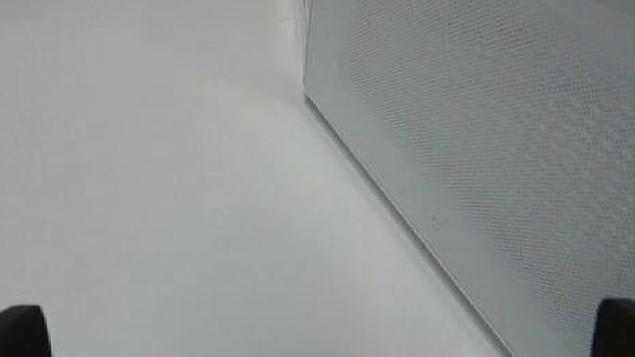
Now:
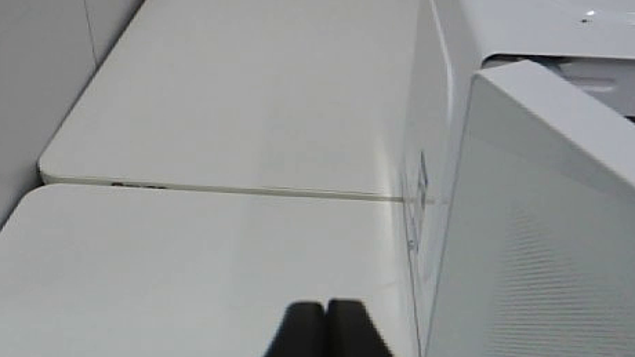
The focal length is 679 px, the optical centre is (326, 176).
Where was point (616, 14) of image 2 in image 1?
out of view
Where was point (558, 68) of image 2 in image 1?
out of view
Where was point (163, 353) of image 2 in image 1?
[89, 67]
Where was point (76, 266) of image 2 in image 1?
[1, 4]
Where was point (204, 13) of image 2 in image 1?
out of view
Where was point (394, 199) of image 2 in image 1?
out of view
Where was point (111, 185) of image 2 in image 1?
out of view
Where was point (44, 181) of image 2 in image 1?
out of view
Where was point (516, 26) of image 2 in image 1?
out of view
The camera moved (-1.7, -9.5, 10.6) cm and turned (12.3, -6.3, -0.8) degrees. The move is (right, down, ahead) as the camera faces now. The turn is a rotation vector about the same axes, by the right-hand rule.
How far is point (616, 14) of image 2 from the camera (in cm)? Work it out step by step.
Same point in image 1: out of view, so can't triangulate
Estimated depth ≈ 35.1 cm
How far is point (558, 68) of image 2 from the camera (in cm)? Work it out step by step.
Same point in image 1: out of view, so can't triangulate
Estimated depth ≈ 31.9 cm
